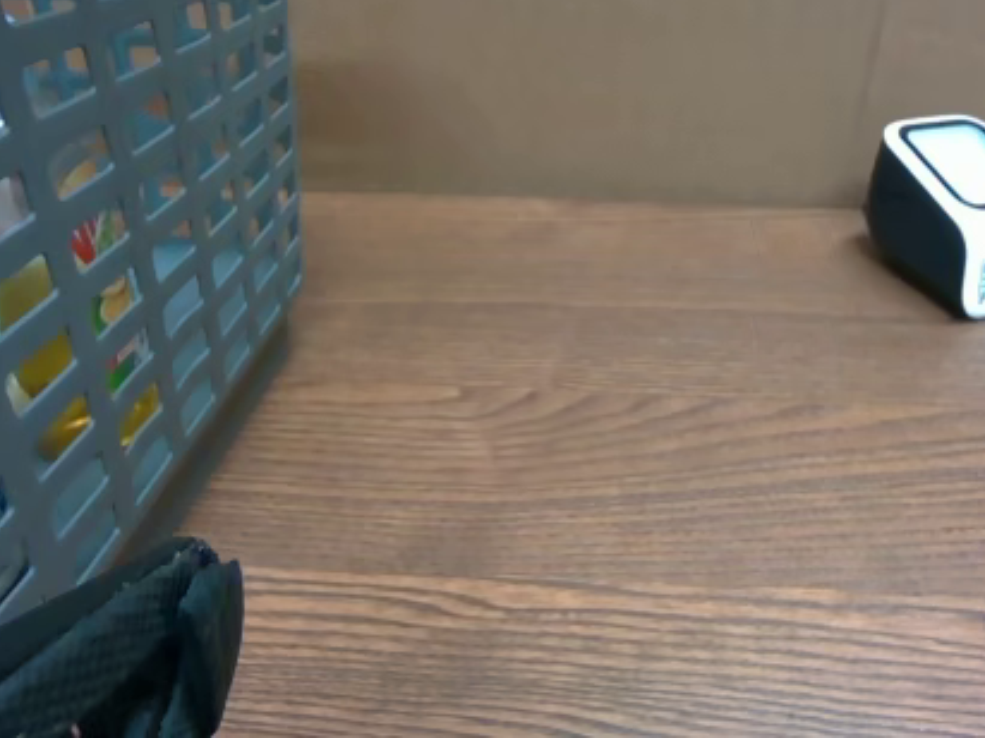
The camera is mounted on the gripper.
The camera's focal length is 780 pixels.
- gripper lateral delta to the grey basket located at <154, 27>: left 14.0 centimeters
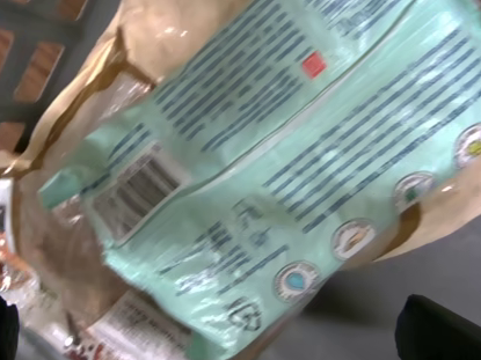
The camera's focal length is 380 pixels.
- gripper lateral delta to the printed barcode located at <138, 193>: left 1.4 centimeters
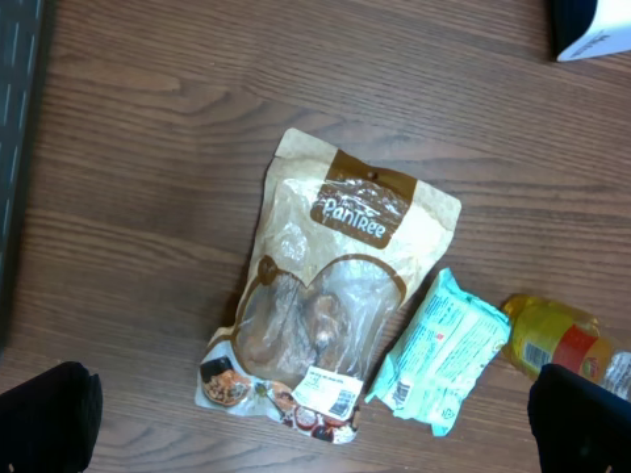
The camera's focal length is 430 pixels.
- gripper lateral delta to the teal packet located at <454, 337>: right 12.1 centimeters
